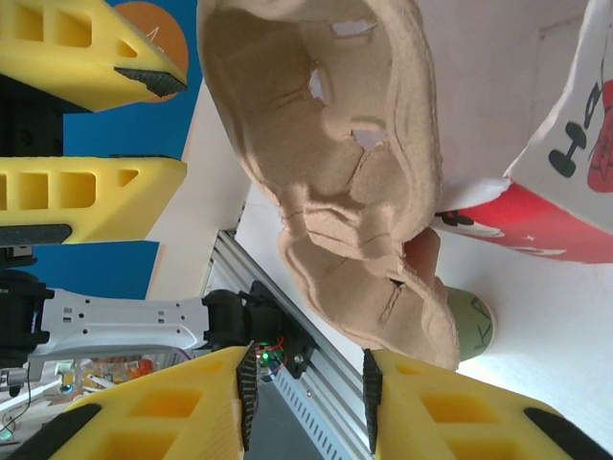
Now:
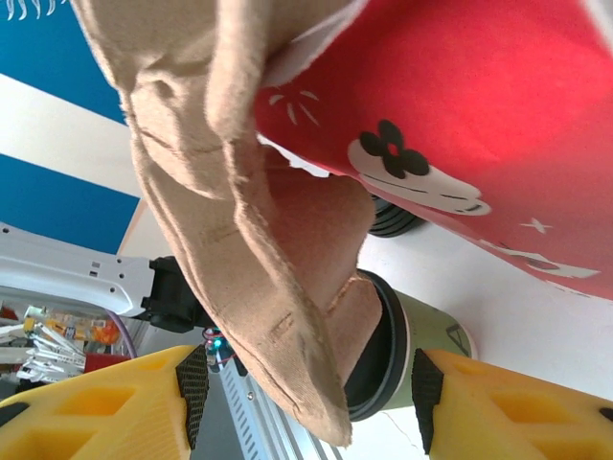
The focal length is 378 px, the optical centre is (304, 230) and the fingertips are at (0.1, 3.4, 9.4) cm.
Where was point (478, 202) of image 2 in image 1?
[498, 232]
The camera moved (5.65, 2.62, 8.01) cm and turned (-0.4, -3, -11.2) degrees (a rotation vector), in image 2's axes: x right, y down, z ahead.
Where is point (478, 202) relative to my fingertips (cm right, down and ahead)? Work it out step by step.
Match in image 1: (498, 232)
Lens distortion: small
With the camera's turn undone = (498, 232) rotated by (0.4, 3, 11.2) degrees = (520, 270)
Parallax in y = 270 - 202 = 68 px
Pixels from centre = 270 - 230 = 40 px
Depth = (focal length · move down - pixels from centre · move ahead) / parallax = (378 · 2.62 - 40 · 8.01) / 68 = (990.36 - 320.4) / 68 = 669.96 / 68 = 9.9 cm
Right of the camera = (x - centre x) · depth / focal length = (478 - 304) · 9.9 / 378 = 4.6 cm
Down from the camera = (y - centre y) · depth / focal length = (202 - 230) · 9.9 / 378 = -0.7 cm
Offset = (right, down, depth) - fingertips = (4.6, -0.7, 9.9) - (0.1, 3.4, 9.4) = (4.5, -4.1, 0.5) cm
Would closing now pinch that exact spot? no
